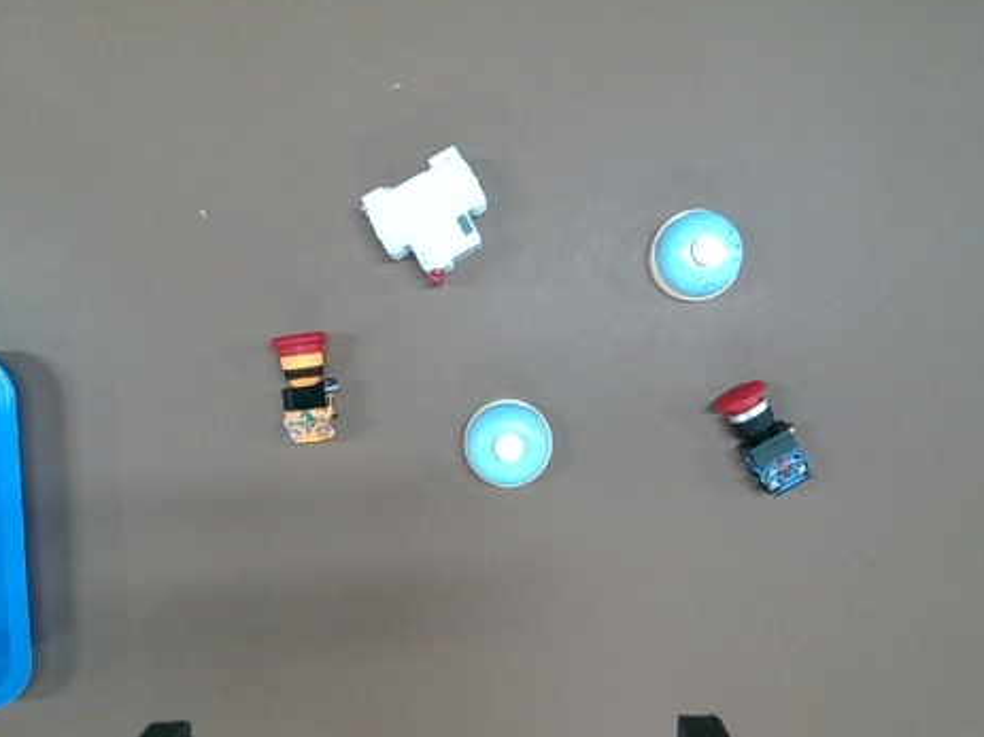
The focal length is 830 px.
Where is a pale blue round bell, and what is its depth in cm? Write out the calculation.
Location: (700, 249)
Edges: (662, 290), (730, 222)
Apparent span = sqrt((730 - 662)**2 + (290 - 222)**2) = 96 px
Physical span ~ 6.4 cm
Depth = focal length * physical span / apparent span = 830 * 6.4 / 96 = 55.3 cm
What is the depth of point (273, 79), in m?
0.583
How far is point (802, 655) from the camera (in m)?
0.616
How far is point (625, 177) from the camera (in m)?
0.588
